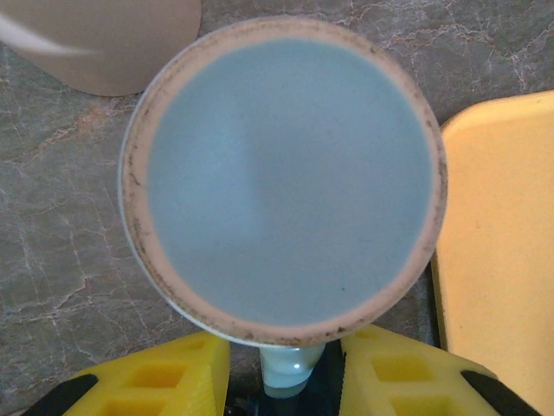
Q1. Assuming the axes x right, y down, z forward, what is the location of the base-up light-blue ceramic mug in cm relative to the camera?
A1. (0.2, -0.6, 6.1)

